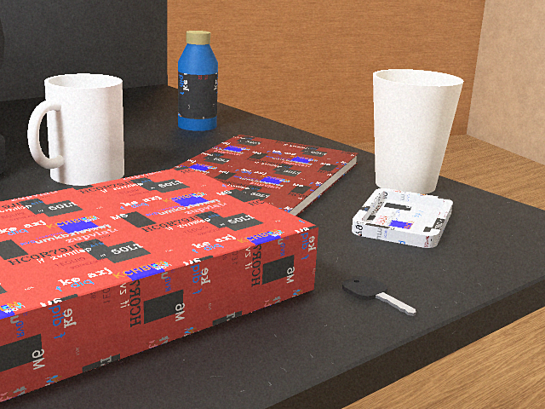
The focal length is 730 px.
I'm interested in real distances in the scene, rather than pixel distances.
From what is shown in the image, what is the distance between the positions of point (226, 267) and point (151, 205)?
9.7 centimetres

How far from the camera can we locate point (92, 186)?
56.4 cm

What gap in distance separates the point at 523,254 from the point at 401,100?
0.185 m

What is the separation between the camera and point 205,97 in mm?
914

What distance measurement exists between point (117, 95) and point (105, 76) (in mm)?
47

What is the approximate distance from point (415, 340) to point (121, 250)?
0.195 metres

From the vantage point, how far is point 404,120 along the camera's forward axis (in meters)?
0.700

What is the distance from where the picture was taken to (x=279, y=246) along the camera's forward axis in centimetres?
48.9

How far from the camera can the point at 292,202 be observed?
66.0 cm

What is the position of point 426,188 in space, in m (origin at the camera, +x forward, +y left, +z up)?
(0.734, -0.153, 0.016)

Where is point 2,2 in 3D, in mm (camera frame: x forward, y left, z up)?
(998, 368, 274)

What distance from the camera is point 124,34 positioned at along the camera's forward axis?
1130 millimetres

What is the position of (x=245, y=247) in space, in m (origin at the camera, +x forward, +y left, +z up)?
(0.469, 0.017, -0.027)

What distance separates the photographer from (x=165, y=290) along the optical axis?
0.436m

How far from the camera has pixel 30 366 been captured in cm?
39.1

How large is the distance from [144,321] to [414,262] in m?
0.240

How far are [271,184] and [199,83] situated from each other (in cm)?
25.6

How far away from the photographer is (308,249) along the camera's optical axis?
0.509 metres
